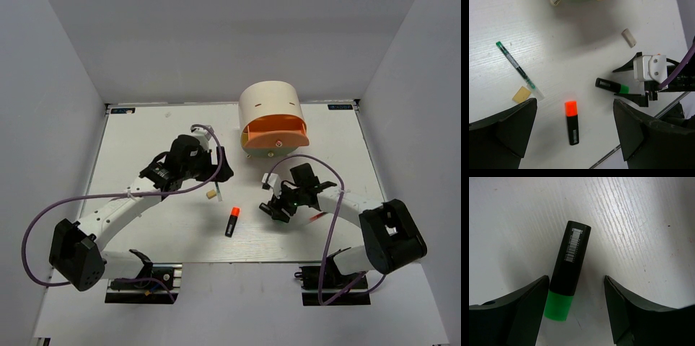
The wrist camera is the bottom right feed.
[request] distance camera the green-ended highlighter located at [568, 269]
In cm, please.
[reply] I'd estimate 13.6 cm.
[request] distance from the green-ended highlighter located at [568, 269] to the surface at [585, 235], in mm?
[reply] Somewhere around 37 mm.
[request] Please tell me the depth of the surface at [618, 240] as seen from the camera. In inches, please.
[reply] It's 5.5 in away.
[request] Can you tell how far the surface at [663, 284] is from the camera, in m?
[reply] 0.147 m.
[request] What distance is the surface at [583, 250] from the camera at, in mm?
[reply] About 136 mm from the camera.
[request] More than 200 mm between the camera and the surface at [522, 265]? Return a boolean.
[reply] False
